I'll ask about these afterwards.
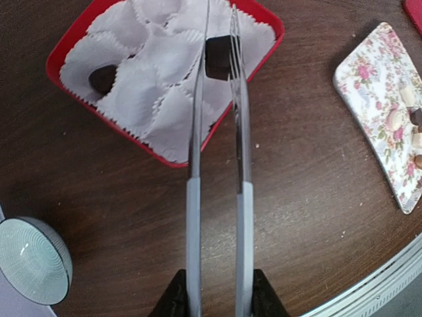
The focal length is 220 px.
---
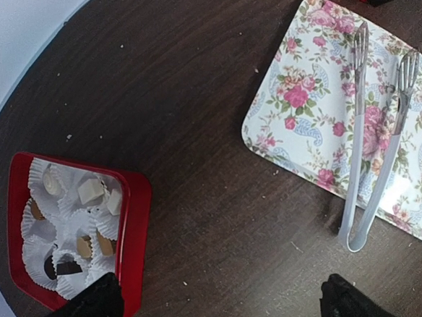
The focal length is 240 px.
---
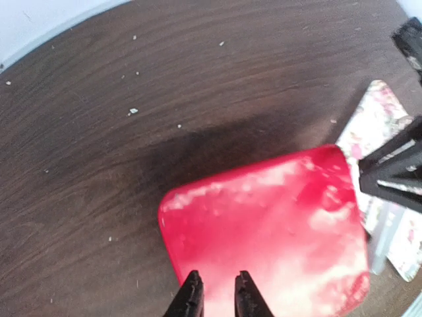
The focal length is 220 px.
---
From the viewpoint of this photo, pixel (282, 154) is 9.8 inches away.
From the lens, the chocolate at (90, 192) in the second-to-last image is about 10.0 inches away.
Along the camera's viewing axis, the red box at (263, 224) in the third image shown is 6.8 inches out.
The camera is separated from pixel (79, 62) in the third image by 8.9 inches.
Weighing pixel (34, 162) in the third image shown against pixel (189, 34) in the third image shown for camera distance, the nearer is pixel (34, 162) in the third image shown.
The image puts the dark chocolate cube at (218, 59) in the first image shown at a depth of 4.2 inches.
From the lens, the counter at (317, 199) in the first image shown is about 10.8 inches away.
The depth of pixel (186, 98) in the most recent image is 9.5 inches.
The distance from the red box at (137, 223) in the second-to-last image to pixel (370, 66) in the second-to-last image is 12.4 inches.
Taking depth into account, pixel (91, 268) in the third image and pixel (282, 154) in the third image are 10.0 inches apart.
